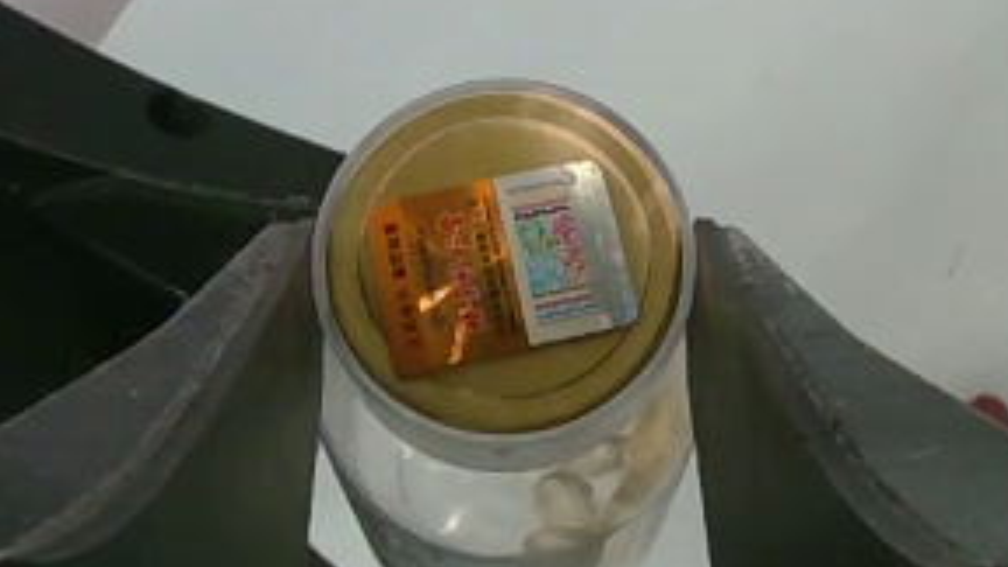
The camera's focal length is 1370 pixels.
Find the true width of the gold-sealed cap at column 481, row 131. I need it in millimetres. 38 mm
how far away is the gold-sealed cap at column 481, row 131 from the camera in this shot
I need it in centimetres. 14.7 cm
